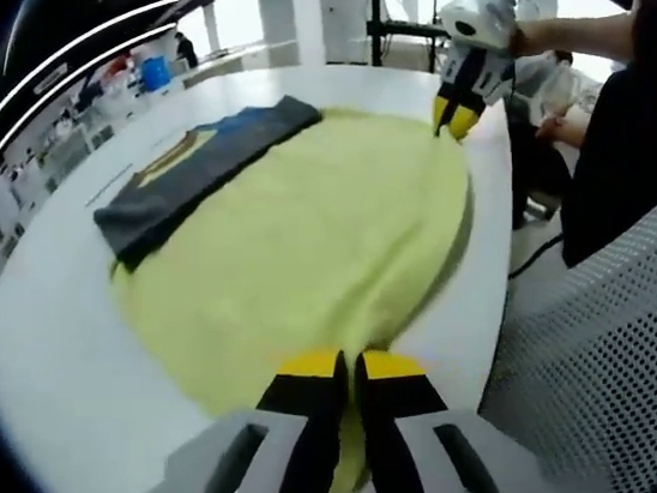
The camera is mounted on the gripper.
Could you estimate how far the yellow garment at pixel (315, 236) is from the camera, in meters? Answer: About 0.174 meters
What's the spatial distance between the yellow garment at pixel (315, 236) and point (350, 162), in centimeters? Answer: About 9.7 centimeters
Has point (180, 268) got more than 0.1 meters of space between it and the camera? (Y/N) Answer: Y
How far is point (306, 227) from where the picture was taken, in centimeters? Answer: About 18.1 centimeters
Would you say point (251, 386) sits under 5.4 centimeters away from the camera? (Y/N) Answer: N
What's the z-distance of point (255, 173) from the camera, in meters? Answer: About 0.239 meters
